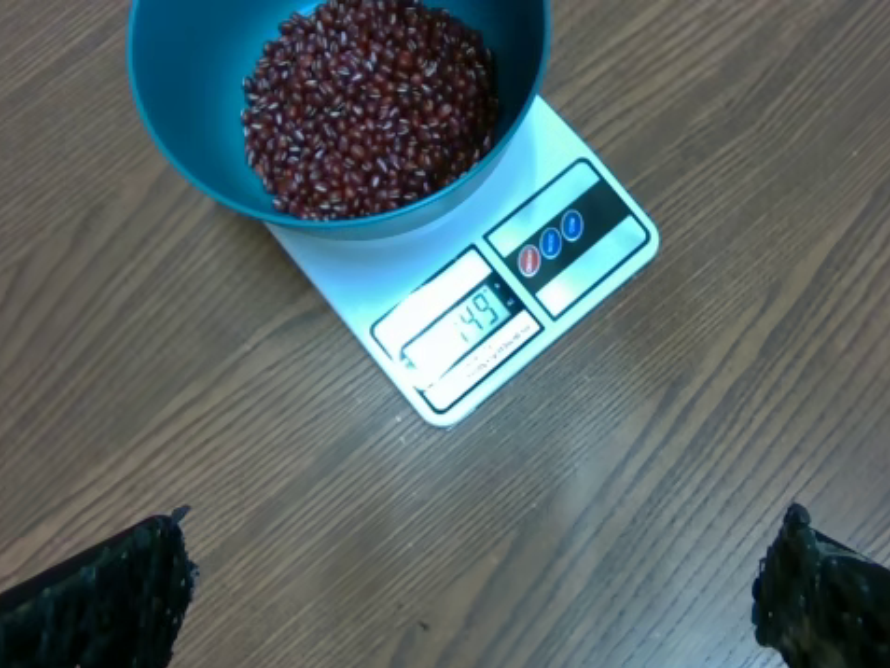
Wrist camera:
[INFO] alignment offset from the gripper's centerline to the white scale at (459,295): Left: 0.5 inches and down: 1.6 inches.
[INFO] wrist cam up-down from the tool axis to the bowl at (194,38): Up: 2.9 inches.
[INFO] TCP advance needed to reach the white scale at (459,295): 8.2 inches.
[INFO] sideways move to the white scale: Left: 0.5 inches.
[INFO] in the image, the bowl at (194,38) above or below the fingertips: Above.
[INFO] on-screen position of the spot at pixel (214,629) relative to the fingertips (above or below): Below.
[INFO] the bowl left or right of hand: Left.
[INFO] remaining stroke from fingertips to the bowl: 8.9 inches.
